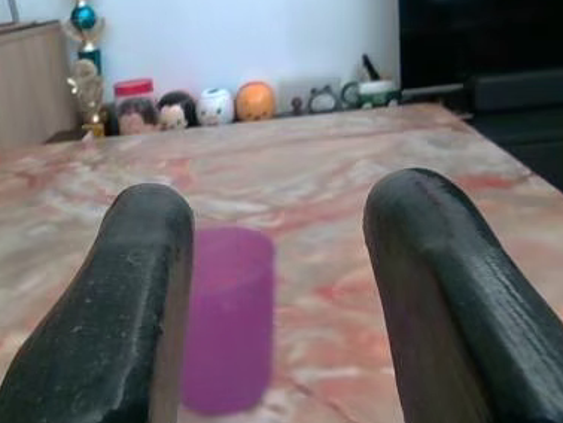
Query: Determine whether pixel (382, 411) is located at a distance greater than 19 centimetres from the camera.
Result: yes
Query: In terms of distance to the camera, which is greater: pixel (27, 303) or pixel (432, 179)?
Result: pixel (27, 303)
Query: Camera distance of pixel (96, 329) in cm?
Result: about 6.3 centimetres
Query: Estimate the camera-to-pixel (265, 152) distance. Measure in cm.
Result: about 76.9 centimetres
